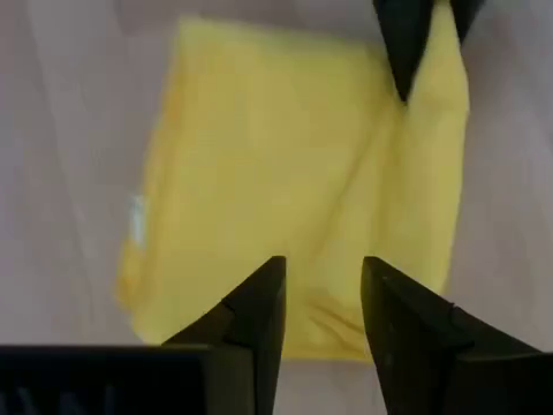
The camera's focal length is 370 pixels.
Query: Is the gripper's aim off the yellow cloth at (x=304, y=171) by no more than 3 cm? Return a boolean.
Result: true
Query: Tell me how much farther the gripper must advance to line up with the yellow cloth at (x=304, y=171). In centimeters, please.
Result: 7.6
